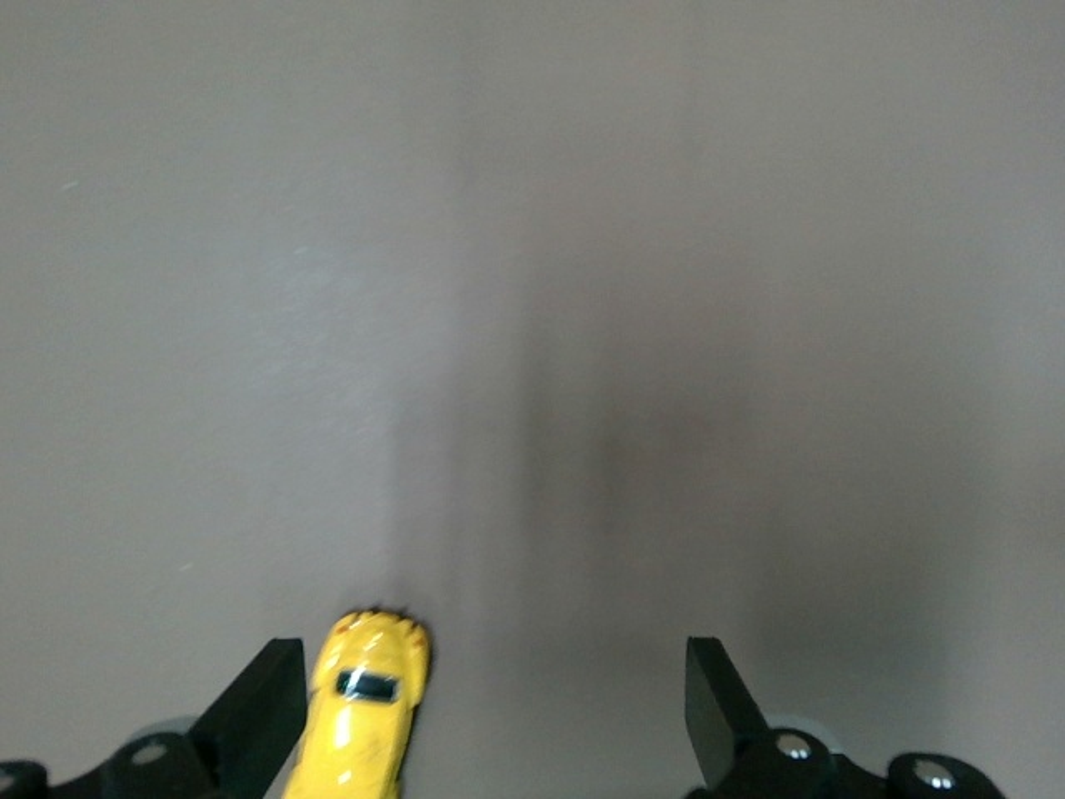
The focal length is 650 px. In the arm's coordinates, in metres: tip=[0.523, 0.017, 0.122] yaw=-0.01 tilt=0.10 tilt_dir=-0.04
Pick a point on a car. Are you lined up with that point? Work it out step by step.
Car: at (361, 713)
Where the gripper would land: (487, 517)
Gap right in the image ≈ -0.053 m
Gap up in the image ≈ -0.070 m
Image right, in the arm's axes = (cos(yaw), sin(yaw)) = (cos(-0.01), sin(-0.01)) = (1.000, -0.010)
Image up, in the arm's axes = (-sin(yaw), cos(yaw)) = (0.010, 1.000)
Move = gap right · image right + gap up · image up = -0.053 · (1.000, -0.010) + (-0.070) · (0.010, 1.000) = (-0.054, -0.069) m
Goal = tip + move = (0.523, 0.017) + (-0.054, -0.069) = (0.469, -0.052) m
Length of the move = √((-0.054)² + (-0.069)²) = 0.088 m
Lined up (within 0.02 m)? 0.088 ≥ 0.02, so no
